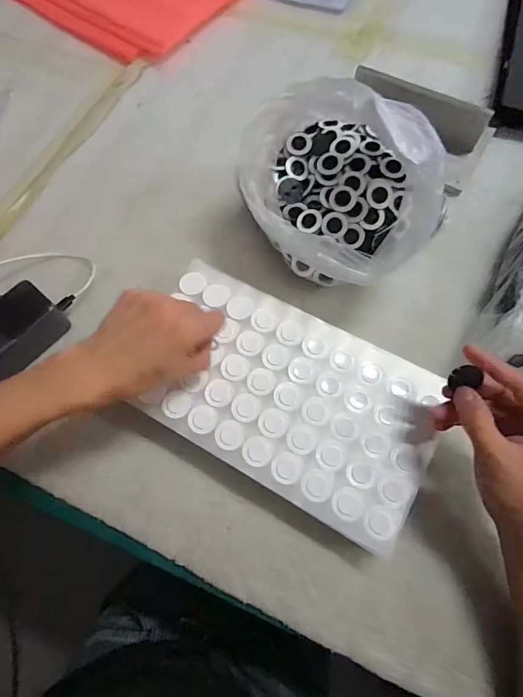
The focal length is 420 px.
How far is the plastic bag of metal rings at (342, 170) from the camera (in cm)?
43.3
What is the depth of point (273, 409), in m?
0.391
